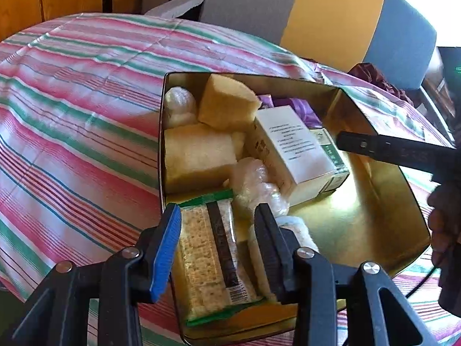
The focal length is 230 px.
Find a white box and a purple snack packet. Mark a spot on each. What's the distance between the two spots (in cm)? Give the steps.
White box: at (297, 164), depth ≈ 19.5 cm
Purple snack packet: at (301, 107), depth ≈ 28.5 cm
Offset across the image ≈ 7.9 cm
Depth offset = 28.5 - 19.5 = 9.0 cm
Distance = sqrt(offset across the image^2 + depth offset^2) = sqrt(7.9^2 + 9.0^2) = 12.0 cm
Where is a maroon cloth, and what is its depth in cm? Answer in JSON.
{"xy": [366, 72], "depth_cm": 61.2}
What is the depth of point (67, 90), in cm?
29.2
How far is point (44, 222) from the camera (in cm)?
16.6
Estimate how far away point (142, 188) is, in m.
0.22
